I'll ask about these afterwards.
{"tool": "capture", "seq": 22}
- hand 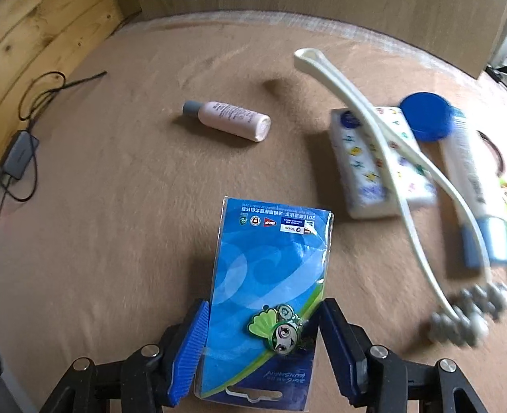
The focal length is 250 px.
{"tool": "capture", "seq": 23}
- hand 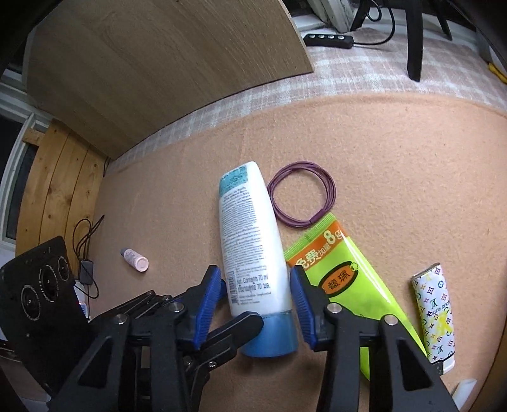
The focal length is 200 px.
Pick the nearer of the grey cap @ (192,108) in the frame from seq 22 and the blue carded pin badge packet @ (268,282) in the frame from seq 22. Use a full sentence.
Comparing how far the grey cap @ (192,108) in the frame from seq 22 and the blue carded pin badge packet @ (268,282) in the frame from seq 22 are from the camera, the nearer is the blue carded pin badge packet.

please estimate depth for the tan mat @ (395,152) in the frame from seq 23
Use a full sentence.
The camera sees the tan mat @ (395,152) in the frame from seq 23 at a depth of 108 millimeters.

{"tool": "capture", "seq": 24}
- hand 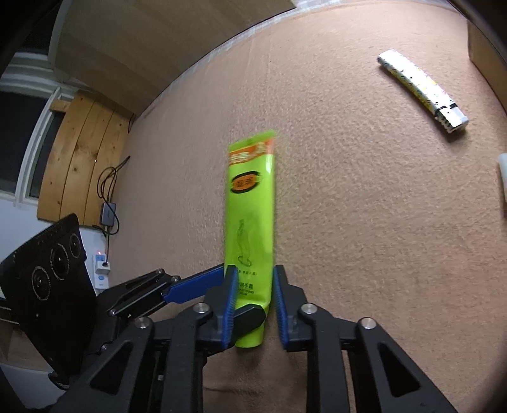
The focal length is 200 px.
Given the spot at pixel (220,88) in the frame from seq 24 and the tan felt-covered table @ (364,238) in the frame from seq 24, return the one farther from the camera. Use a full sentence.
Comparing how far the spot at pixel (220,88) in the frame from seq 24 and the tan felt-covered table @ (364,238) in the frame from seq 24 are from the camera, the farther is the spot at pixel (220,88) in the frame from seq 24.

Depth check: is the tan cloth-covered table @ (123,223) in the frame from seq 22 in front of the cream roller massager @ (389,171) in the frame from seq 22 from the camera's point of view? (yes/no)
no

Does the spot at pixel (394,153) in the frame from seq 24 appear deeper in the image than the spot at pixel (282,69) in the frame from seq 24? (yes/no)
no

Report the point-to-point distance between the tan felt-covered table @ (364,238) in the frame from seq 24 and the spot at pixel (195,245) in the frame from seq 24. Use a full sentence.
The real-world distance between the tan felt-covered table @ (364,238) in the frame from seq 24 and the spot at pixel (195,245) in the frame from seq 24 is approximately 154 millimeters.

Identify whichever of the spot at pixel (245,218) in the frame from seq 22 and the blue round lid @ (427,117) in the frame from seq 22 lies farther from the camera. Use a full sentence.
Comparing how far the spot at pixel (245,218) in the frame from seq 22 and the blue round lid @ (427,117) in the frame from seq 22 are from the camera, the farther is the blue round lid @ (427,117) in the frame from seq 22.

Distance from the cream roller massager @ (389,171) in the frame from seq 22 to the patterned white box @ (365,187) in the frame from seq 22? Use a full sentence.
The direct distance between the patterned white box @ (365,187) in the frame from seq 22 and the cream roller massager @ (389,171) in the frame from seq 22 works out to 19 millimeters.

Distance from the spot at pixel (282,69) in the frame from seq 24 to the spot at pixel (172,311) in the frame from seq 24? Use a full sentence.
The vector from the spot at pixel (172,311) in the frame from seq 24 to the spot at pixel (282,69) in the frame from seq 24 has a length of 295 millimeters.

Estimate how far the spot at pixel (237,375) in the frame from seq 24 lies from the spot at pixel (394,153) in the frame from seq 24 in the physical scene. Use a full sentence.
In the real scene, the spot at pixel (394,153) in the frame from seq 24 and the spot at pixel (237,375) in the frame from seq 24 are separated by 211 millimeters, point to point.

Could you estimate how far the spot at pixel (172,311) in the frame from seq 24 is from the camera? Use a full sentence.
The camera sees the spot at pixel (172,311) in the frame from seq 24 at a depth of 205 millimeters.

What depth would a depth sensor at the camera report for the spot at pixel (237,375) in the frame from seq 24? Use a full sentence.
Relative to the camera, the spot at pixel (237,375) in the frame from seq 24 sits at a depth of 135 millimeters.

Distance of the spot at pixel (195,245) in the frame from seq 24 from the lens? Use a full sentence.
Seen from the camera, the spot at pixel (195,245) in the frame from seq 24 lies at a depth of 190 millimeters.

